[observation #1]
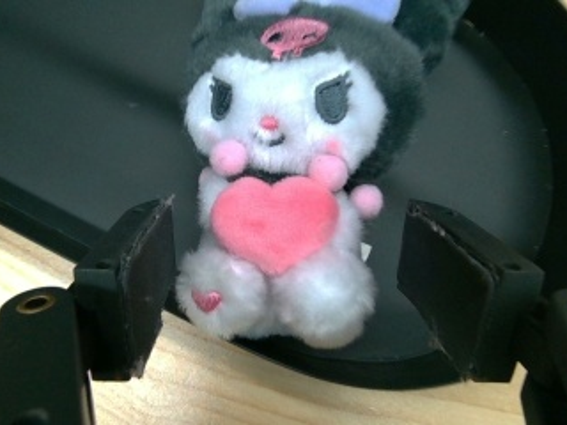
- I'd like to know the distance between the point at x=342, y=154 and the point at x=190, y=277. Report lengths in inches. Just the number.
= 2.0
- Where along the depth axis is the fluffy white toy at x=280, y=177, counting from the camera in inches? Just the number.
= 4.1
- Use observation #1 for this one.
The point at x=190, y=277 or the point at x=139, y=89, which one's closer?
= point at x=190, y=277
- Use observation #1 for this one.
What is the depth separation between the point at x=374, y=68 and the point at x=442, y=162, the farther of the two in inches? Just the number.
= 2.0
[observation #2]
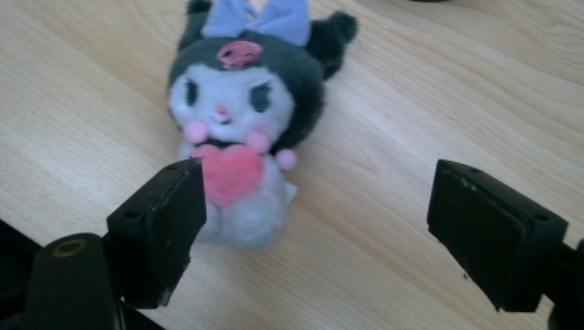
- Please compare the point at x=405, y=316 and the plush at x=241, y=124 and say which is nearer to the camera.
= plush at x=241, y=124
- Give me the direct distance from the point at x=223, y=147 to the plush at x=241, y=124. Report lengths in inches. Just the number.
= 0.5
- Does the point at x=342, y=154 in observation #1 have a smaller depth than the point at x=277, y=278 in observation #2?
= Yep
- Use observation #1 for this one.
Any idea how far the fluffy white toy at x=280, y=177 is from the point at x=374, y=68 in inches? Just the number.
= 1.5
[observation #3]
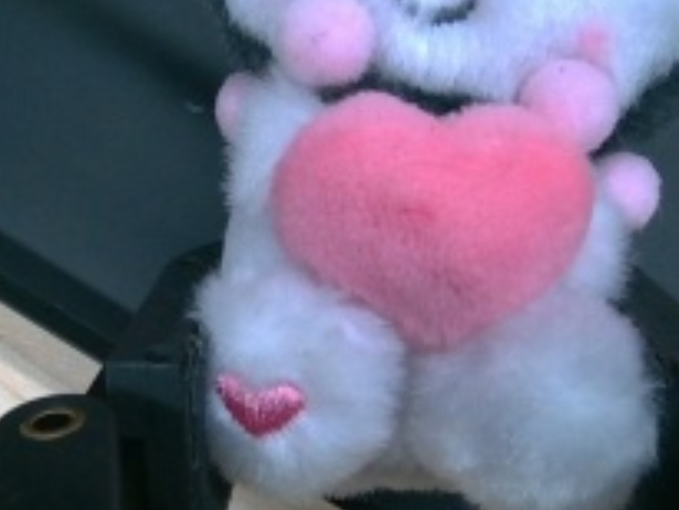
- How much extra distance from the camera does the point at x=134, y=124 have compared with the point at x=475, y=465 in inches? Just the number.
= 4.1
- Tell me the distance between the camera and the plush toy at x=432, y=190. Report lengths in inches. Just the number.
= 2.4
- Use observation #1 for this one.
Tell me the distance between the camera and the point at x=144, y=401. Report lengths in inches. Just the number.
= 5.2
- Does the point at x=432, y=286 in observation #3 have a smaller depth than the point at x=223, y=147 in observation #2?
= Yep
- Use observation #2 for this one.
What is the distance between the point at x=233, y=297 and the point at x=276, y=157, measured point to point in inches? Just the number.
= 3.2
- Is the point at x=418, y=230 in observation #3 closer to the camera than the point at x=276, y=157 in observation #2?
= Yep
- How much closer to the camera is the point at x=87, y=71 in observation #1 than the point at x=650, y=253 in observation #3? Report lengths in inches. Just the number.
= 1.0
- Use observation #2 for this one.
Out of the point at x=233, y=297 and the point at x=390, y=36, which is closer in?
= point at x=233, y=297
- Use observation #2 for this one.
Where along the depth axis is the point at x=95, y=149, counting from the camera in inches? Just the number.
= 6.3
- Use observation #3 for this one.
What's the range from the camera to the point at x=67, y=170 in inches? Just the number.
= 6.6
